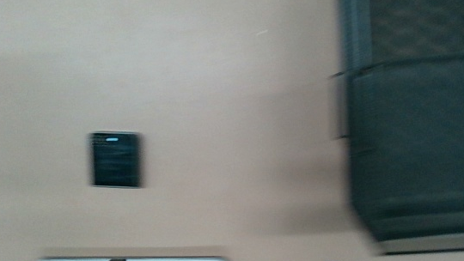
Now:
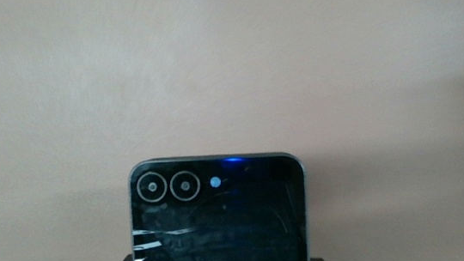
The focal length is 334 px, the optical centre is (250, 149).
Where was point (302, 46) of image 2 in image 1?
[181, 68]
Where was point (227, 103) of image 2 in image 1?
[140, 94]
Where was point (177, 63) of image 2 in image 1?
[116, 71]
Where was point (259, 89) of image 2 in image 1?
[157, 89]
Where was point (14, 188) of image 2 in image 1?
[33, 125]
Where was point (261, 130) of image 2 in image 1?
[157, 111]
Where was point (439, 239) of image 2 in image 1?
[249, 182]
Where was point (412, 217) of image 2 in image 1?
[235, 167]
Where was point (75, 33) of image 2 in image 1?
[66, 50]
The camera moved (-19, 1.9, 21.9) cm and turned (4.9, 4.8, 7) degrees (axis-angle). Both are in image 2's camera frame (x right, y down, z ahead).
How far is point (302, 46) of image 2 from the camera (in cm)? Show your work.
Match in image 1: (181, 68)
Lens distortion: small
With the camera's turn undone = (181, 68) rotated by (-4.9, -4.8, -7) degrees = (145, 107)
Shift in x = 145 − 302 = -157 px
Pixels from centre = 145 − 250 = -105 px
Depth = (focal length × move right − pixels from centre × move ahead) / shift = (334 × (-19) − (-105) × 21.9) / (-157) = (-6346 − (-2299.5)) / (-157) = -4046.5 / (-157) = 25.8 cm
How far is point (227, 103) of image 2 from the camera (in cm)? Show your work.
Match in image 1: (140, 94)
Lens distortion: small
With the camera's turn undone = (140, 94) rotated by (-4.9, -4.8, -7) degrees = (105, 137)
Shift in x = 105 − 227 = -122 px
Pixels from centre = 105 − 250 = -145 px
Depth = (focal length × move right − pixels from centre × move ahead) / shift = (334 × (-19) − (-145) × 21.9) / (-122) = (-6346 − (-3175.5)) / (-122) = -3170.5 / (-122) = 26.0 cm
